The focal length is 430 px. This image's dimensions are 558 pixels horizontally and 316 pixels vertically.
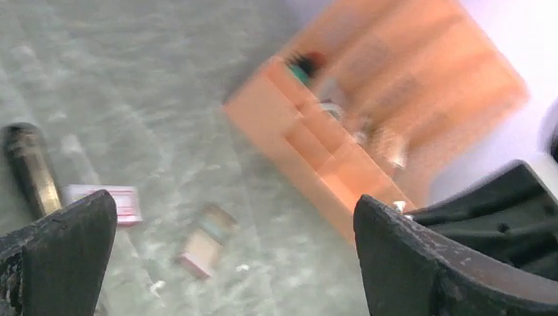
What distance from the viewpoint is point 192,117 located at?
57.1 cm

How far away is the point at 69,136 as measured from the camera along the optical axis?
16.91 inches

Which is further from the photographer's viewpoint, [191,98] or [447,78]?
[447,78]

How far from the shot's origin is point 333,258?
2.003 ft

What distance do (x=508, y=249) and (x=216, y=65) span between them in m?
0.49

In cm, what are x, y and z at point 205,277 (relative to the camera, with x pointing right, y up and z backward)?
(-7.9, -12.7, -45.1)

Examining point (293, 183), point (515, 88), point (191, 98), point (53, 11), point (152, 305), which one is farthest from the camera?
point (515, 88)

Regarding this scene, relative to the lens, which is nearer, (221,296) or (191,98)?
(221,296)

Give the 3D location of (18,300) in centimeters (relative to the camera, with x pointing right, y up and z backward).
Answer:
(-5.4, -2.9, -8.5)

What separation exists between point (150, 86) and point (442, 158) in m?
0.50

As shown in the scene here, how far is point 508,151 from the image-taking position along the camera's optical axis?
808 mm

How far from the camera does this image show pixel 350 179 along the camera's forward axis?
2.152 ft

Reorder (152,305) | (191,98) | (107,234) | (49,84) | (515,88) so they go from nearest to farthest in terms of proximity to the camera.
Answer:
(107,234)
(152,305)
(49,84)
(191,98)
(515,88)

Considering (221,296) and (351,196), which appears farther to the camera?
(351,196)

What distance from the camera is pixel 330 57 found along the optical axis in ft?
2.73

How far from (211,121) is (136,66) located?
123 millimetres

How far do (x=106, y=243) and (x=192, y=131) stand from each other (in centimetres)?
42.7

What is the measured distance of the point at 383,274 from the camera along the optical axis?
0.387 feet

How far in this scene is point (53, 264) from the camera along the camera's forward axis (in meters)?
0.10

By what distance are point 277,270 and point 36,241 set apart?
45.2 centimetres

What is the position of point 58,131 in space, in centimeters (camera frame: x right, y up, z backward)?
(-22.8, 2.8, -42.5)

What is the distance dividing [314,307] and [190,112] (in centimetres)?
29.8

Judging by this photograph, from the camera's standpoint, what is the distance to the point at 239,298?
46.7 cm
